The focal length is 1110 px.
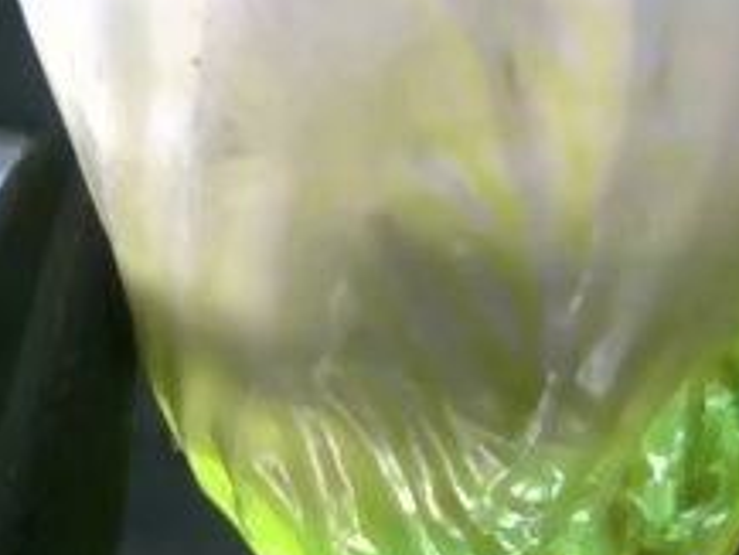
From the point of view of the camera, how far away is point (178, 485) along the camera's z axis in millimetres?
317

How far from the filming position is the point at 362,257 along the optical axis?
8.0 centimetres

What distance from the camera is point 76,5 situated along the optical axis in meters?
0.077

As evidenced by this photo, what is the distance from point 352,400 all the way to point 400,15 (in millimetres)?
33

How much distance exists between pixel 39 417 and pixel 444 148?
0.120ft

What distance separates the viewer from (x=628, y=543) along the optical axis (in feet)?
0.315

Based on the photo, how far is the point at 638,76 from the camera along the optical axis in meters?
0.069

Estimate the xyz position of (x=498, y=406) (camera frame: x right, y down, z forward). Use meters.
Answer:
(0.010, 0.010, 0.086)

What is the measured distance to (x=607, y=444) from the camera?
8.9 cm

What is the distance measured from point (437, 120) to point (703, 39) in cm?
1.8

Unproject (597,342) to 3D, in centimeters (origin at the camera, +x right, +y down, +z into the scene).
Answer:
(1.7, 0.5, 8.2)

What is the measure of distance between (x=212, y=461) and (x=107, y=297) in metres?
0.017

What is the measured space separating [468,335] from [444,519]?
0.063 feet

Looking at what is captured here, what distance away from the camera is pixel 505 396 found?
8.5 cm

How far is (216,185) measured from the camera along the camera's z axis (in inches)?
3.14

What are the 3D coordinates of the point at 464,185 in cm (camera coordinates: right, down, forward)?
(0.7, -0.6, 7.5)

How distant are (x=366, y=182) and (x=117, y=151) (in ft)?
0.064

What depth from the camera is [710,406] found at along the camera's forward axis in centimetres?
8.9
